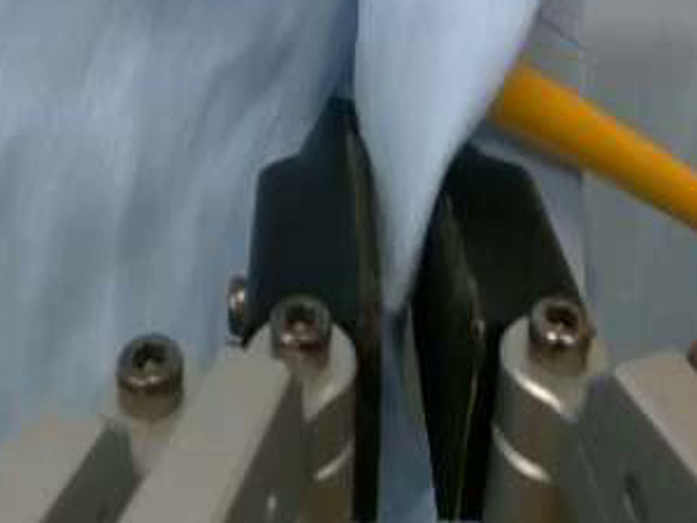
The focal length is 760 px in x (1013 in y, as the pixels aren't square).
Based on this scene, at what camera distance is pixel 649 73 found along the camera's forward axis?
0.744 m

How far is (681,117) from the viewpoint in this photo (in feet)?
2.488

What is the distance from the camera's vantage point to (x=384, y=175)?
4.73 inches

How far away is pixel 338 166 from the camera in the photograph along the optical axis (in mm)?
124
